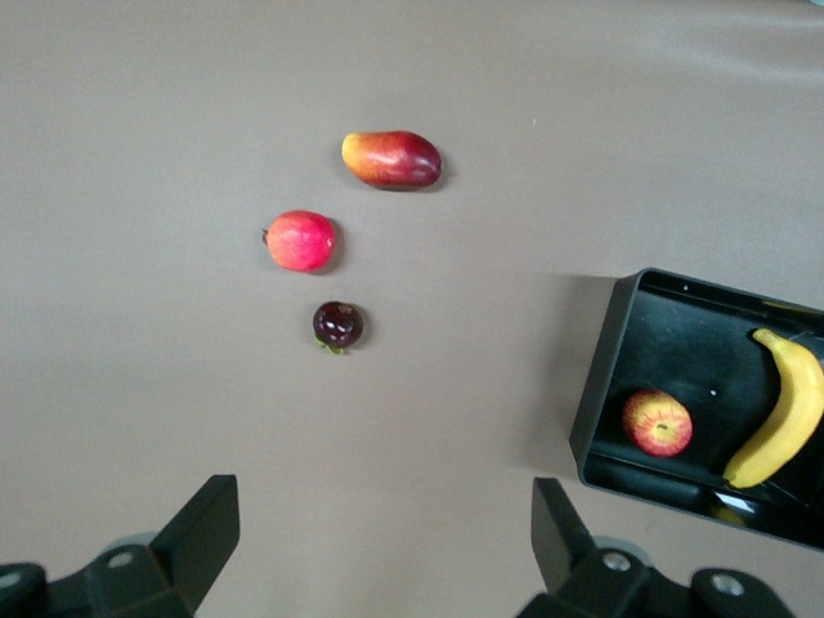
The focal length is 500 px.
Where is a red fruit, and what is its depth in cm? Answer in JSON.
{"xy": [299, 238], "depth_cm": 57.7}
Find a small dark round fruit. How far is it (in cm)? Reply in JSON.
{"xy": [336, 322], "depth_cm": 59.7}
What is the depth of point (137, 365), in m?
0.682
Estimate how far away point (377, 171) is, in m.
0.582
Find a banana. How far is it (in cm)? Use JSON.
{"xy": [791, 424], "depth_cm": 56.5}
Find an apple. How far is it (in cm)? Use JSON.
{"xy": [657, 419], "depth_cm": 55.7}
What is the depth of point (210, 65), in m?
0.642
